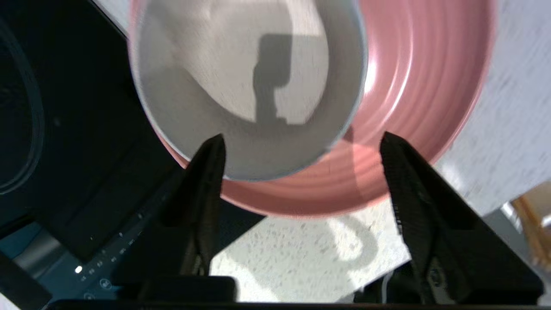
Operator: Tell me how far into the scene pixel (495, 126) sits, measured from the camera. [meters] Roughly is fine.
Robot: ~0.19 m
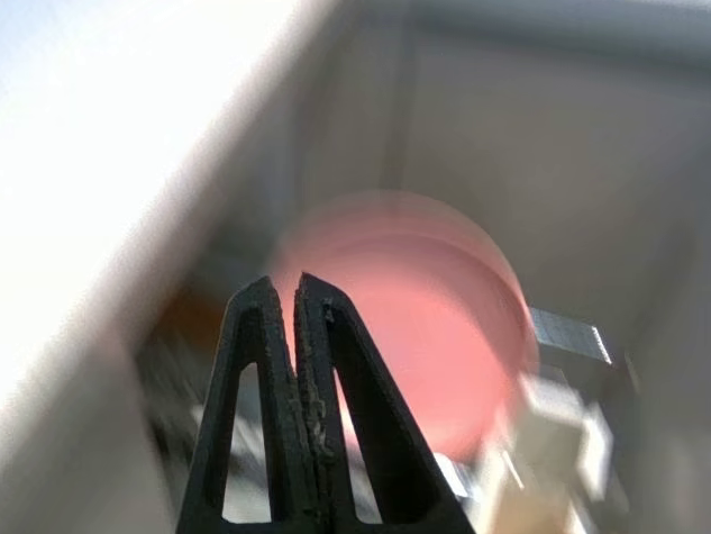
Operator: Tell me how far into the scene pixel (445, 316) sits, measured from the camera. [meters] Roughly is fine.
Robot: ~0.64 m
